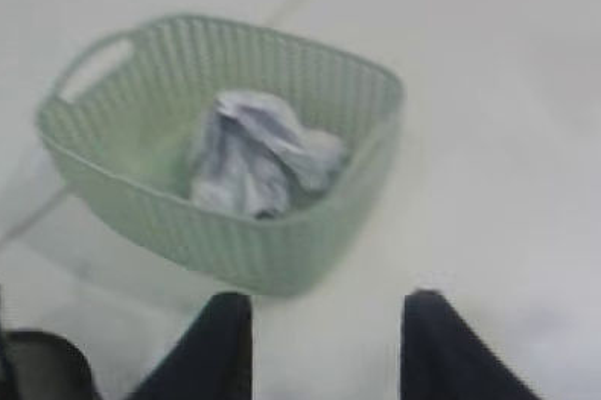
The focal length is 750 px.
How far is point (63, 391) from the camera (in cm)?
33.6
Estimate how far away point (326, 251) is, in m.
0.423
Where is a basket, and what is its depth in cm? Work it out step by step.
Position in the image: (116, 131)
Opposite edges: (169, 259), (256, 27)
Apparent size = sqrt((256 - 169)**2 + (259 - 27)**2) = 248 px
Real size ~ 16.8 cm
Distance = focal length * real size / apparent size = 750 * 16.8 / 248 = 50.8 cm
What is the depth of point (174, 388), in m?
0.087
